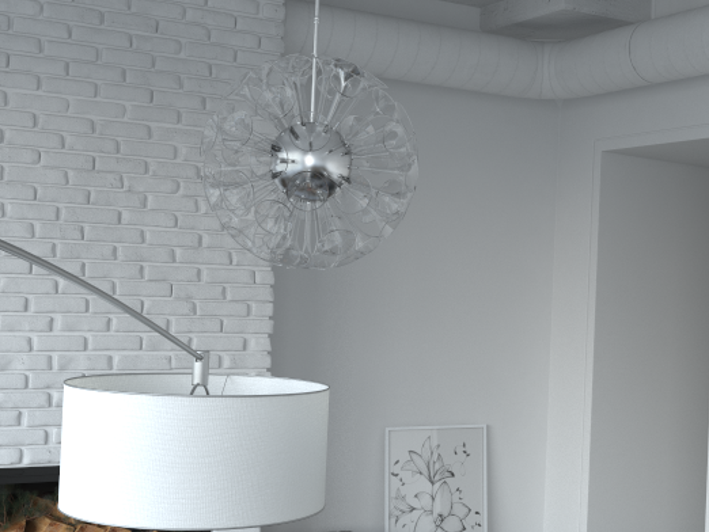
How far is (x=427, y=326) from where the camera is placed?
6601 mm

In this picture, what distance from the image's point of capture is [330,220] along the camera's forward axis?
300 cm

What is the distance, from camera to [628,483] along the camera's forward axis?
673 centimetres

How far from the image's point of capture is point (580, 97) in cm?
636

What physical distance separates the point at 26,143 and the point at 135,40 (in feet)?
2.10

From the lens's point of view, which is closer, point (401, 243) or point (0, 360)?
point (0, 360)

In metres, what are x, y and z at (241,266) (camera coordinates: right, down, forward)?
(-0.50, 0.00, 5.50)

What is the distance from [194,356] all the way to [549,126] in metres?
5.23

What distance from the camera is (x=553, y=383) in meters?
6.93

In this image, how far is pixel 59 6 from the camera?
202 inches

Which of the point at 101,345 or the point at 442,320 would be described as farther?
the point at 442,320

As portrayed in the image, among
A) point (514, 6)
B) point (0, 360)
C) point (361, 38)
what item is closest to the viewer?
point (0, 360)

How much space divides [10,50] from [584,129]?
318 centimetres

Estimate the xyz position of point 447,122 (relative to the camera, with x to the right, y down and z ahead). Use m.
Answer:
(0.52, -0.79, 6.65)

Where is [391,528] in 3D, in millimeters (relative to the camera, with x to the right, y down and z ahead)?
(201, 1399, 6429)

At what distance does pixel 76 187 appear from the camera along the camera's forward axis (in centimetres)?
518

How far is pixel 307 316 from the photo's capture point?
6.29m

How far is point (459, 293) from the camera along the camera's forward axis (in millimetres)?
6692

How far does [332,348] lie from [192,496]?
4.51 metres

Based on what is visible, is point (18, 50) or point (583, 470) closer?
point (18, 50)

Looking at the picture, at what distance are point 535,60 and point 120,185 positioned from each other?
235 centimetres

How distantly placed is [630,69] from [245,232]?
333 cm

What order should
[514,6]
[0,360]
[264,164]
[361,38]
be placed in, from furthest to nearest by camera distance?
[514,6] → [361,38] → [0,360] → [264,164]
